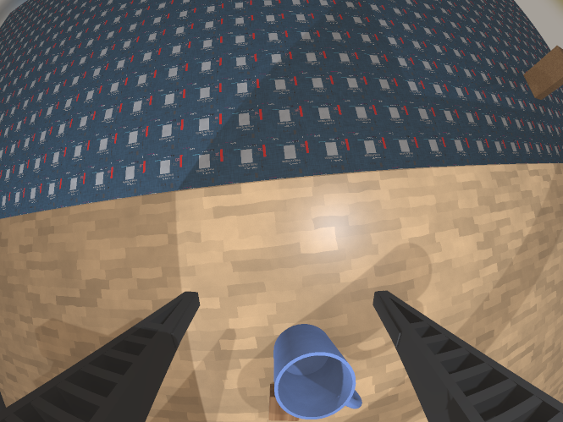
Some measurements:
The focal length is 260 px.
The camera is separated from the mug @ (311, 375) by 26 centimeters.
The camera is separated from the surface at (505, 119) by 144 centimeters.
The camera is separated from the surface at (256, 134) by 131 centimeters.
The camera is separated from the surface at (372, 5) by 159 centimeters.
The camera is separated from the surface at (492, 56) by 159 centimeters.
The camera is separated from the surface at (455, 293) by 30 centimeters.
